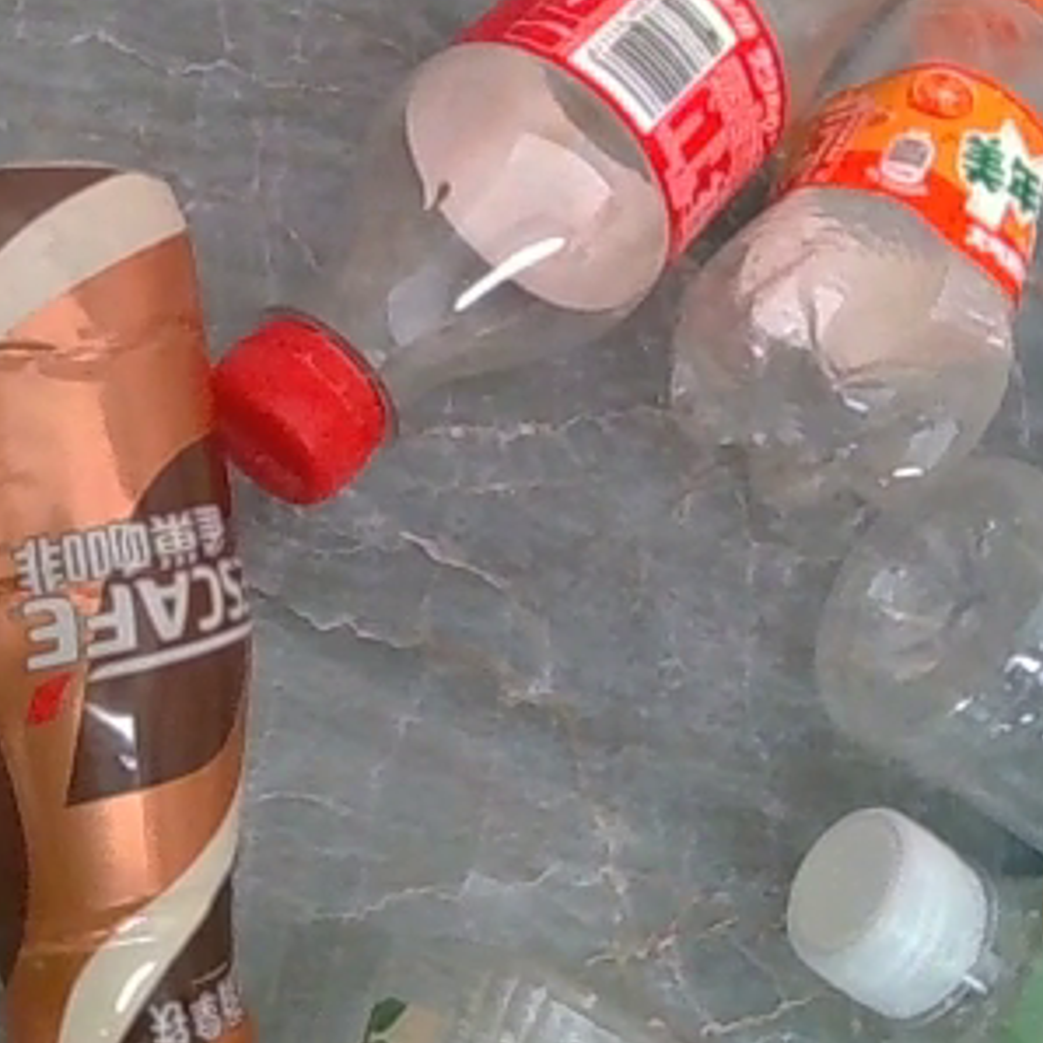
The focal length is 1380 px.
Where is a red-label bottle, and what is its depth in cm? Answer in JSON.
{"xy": [603, 127], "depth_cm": 24.5}
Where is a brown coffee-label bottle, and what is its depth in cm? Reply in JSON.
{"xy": [43, 621], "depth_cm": 18.8}
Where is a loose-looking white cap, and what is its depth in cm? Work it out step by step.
Location: (890, 908)
Edges: (833, 988), (941, 845)
Size in pixels = √((941 − 833)² + (988 − 845)²) = 179 px
Physical size ≈ 3.1 cm
Distance from the camera = focal length × physical size / size in pixels = 1380 × 3.1 / 179 = 23.9 cm
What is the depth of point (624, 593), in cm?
28.3
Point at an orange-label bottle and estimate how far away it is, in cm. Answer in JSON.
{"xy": [883, 201], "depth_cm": 27.1}
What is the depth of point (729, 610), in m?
0.291
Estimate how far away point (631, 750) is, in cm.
27.2
